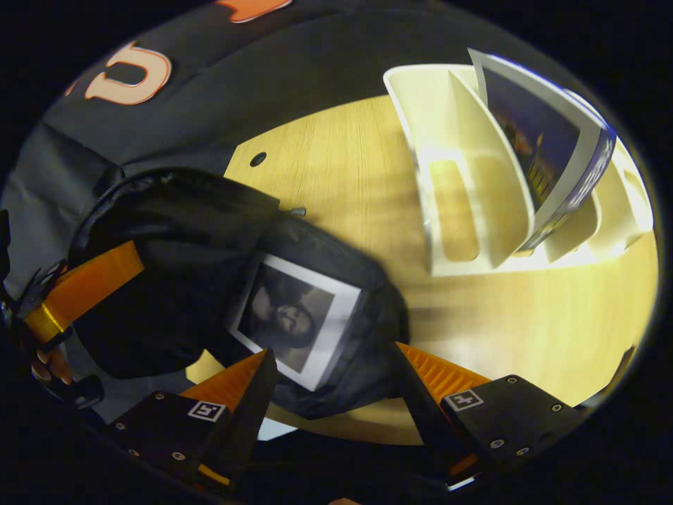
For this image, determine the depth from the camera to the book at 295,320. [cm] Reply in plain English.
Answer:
The depth is 29.8cm.
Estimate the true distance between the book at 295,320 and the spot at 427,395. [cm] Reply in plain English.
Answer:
They're about 24.4cm apart.
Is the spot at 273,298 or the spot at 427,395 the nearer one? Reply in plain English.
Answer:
Closer: the spot at 427,395
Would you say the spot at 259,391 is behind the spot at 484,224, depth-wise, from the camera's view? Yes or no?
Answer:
No
